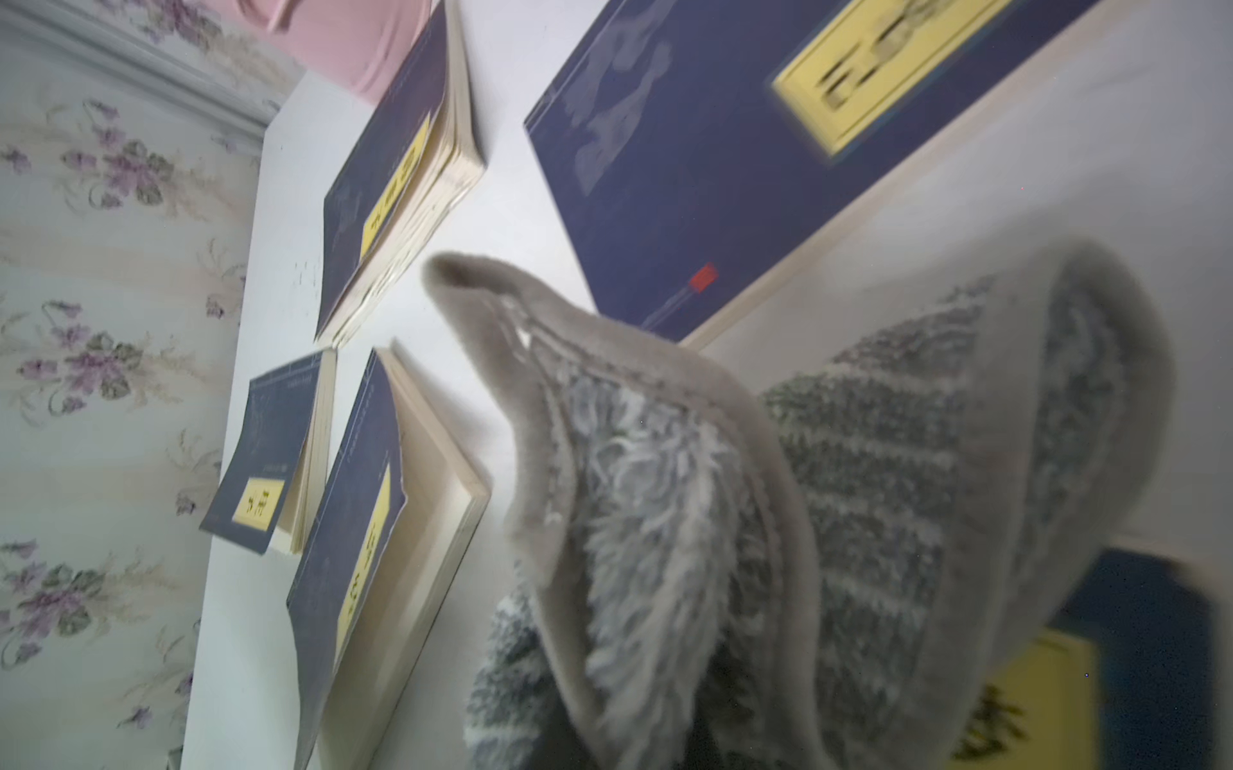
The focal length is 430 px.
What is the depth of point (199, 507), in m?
0.515
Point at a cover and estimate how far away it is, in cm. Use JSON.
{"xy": [721, 119], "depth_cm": 12.3}
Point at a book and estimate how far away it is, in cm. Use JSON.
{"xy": [413, 167], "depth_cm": 21.8}
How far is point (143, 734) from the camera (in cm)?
47.2
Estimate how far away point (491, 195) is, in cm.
19.8
